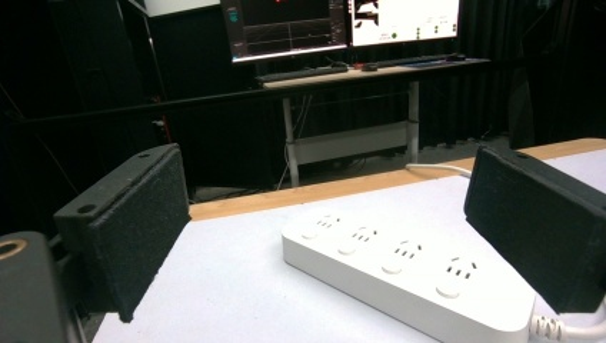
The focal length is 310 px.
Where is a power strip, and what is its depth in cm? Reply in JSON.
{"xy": [442, 283], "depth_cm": 21.8}
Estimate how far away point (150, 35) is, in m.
1.845
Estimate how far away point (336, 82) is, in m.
1.123
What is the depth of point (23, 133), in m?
1.001
